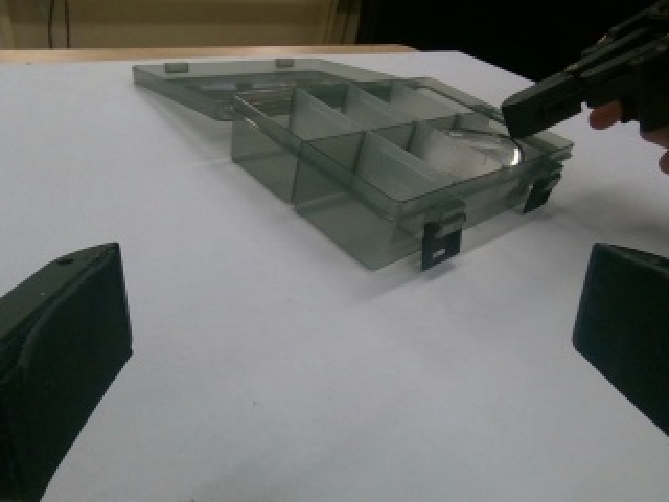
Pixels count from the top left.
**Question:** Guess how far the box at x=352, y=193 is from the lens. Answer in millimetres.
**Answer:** 211

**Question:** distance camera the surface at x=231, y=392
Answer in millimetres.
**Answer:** 152

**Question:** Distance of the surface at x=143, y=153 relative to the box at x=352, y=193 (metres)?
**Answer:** 0.138

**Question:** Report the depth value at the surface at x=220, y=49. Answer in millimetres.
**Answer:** 552

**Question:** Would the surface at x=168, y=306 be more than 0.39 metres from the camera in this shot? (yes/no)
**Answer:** no

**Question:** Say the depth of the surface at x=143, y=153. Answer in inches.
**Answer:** 10.4

